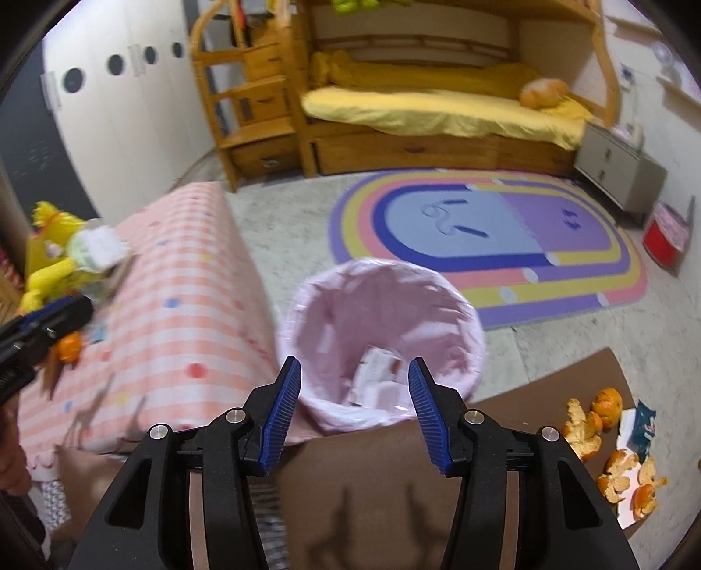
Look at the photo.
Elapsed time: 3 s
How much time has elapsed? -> 3 seconds have elapsed.
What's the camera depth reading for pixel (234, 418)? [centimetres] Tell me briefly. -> 7 cm.
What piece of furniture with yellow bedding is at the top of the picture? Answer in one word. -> Bed
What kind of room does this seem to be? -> It looks like a child's bedroom with a pale stone-like floor.
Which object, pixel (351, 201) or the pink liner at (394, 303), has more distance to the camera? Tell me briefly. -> Pixel (351, 201), by depth.
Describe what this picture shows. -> Black gripper fingers with blue pads reach toward a lined bin, with orange peels on a brown surface to the right, a checked cloth to the left, and a colorful rug and a wooden bed behind.
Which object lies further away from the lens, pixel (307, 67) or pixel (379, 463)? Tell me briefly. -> That would be pixel (307, 67).
